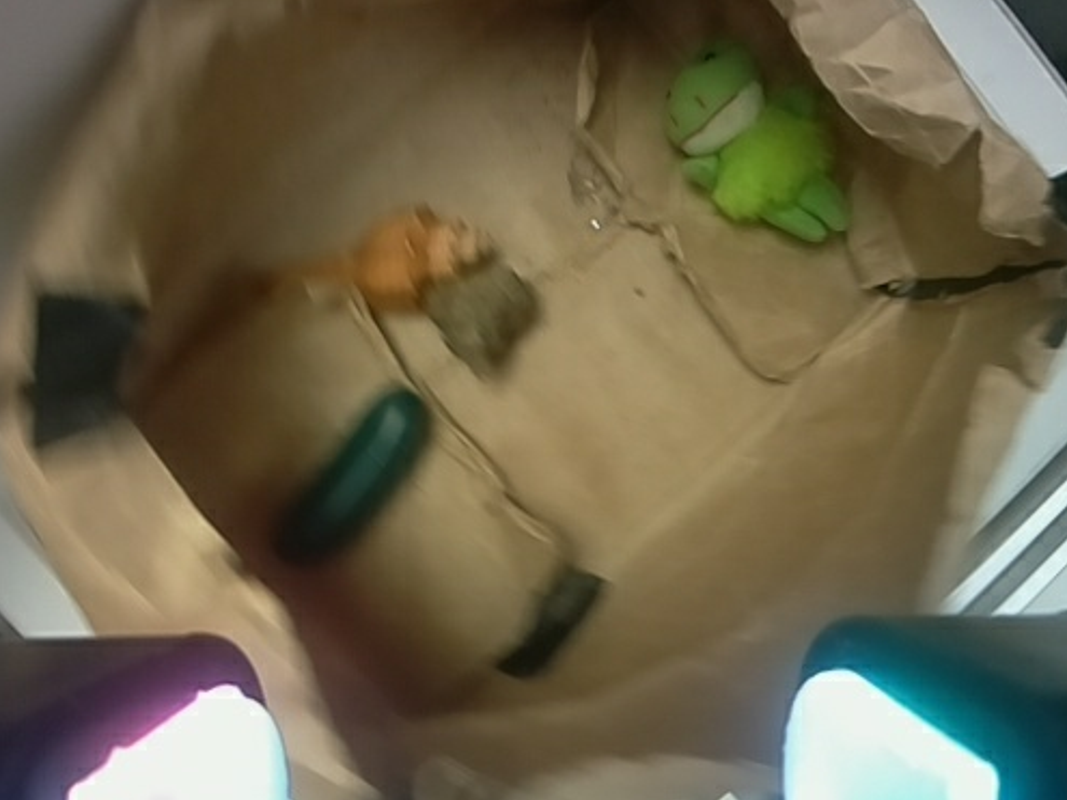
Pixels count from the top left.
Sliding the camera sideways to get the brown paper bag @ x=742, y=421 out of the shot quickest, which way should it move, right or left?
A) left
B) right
A
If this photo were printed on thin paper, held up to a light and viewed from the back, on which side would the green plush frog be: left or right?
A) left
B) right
A
